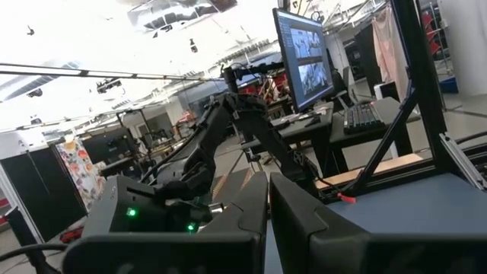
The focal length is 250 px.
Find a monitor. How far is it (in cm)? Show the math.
Pixel: (300, 30)
Opposite edges: (296, 15), (314, 102)
Span in pixels = √((314 - 296)² + (102 - 15)²) = 89 px
Physical span ≈ 41.2 cm
Depth = focal length × physical span / span in pixels = 250 × 41.2 / 89 = 115.7 cm
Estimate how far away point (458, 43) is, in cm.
342.2
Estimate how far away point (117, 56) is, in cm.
436.9
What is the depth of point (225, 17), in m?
4.66
